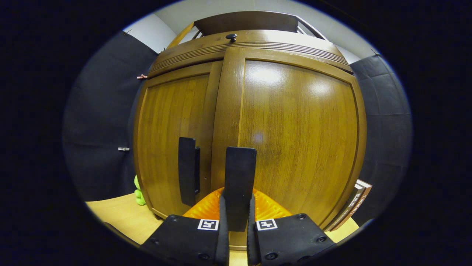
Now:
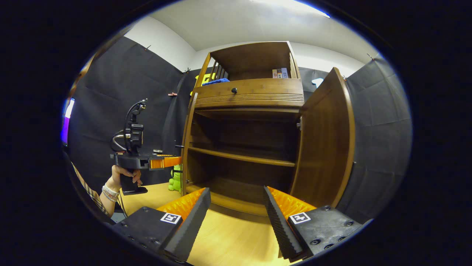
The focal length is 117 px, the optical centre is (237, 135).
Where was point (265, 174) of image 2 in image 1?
hidden
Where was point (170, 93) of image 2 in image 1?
[140, 76]
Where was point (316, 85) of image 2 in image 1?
hidden
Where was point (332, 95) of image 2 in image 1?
moved
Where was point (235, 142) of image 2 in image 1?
hidden
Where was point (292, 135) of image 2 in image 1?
hidden
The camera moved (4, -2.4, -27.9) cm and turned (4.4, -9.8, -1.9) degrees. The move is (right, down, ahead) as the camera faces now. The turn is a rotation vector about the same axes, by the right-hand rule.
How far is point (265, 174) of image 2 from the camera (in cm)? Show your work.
In image 1: hidden, so can't triangulate
Estimated depth ≈ 75.1 cm
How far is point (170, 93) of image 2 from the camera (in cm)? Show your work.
In image 1: (140, 76)
Lens distortion: too large to triangulate
Estimated depth ≈ 109.9 cm
